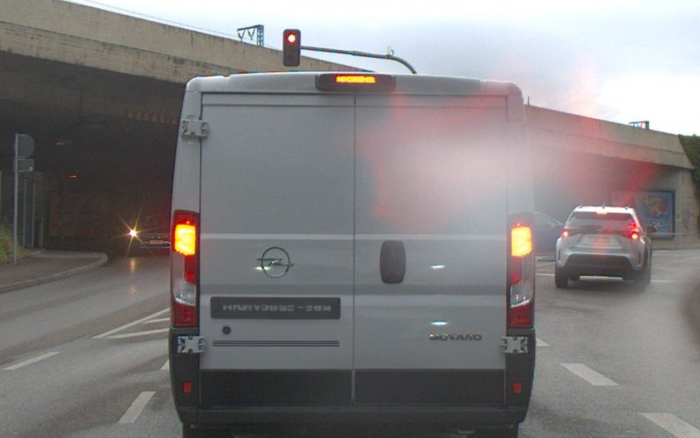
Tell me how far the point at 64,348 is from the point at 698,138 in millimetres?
63341

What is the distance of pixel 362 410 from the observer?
21.7 ft

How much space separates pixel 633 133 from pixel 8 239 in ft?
137

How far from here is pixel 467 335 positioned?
665 cm

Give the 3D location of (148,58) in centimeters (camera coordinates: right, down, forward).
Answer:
(-640, -488, 3935)

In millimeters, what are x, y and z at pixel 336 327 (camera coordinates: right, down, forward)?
(-72, 564, 6681)

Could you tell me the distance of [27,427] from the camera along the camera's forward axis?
8781 mm

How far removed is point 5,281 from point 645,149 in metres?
48.3

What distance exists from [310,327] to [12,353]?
25.5ft

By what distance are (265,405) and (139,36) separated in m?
33.7

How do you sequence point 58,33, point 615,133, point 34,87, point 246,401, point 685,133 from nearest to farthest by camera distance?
1. point 246,401
2. point 58,33
3. point 34,87
4. point 615,133
5. point 685,133

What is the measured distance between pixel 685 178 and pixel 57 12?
149ft

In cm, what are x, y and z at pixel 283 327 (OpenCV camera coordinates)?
(-36, 56, 666)

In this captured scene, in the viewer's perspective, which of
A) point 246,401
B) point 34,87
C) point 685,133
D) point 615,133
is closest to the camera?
point 246,401

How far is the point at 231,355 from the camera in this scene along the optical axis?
21.8ft

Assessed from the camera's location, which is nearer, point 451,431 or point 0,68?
point 451,431

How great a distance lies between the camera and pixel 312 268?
262 inches

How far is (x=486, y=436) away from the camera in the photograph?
261 inches

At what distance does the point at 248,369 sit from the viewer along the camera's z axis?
6.66 m

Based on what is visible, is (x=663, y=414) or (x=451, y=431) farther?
(x=663, y=414)

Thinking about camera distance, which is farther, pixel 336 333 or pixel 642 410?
pixel 642 410

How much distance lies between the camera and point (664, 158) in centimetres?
6906

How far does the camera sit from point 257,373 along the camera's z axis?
261 inches
